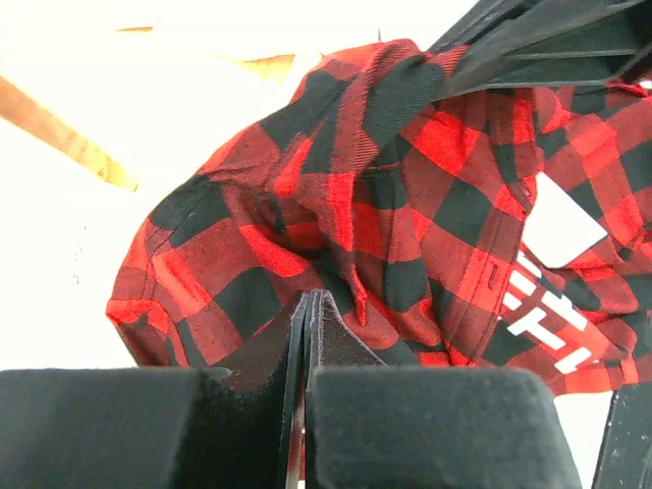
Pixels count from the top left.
So how far away from us is pixel x=171, y=90 in this picture? No need to be exact.

Depth: 31 centimeters.

Which is closer to where the photo was taken from, pixel x=164, y=116 or pixel x=269, y=333?

Pixel x=269, y=333 is closer to the camera.

What's the z-distance of pixel x=293, y=338 from the camera? No need to be exact.

10 centimeters, roughly.

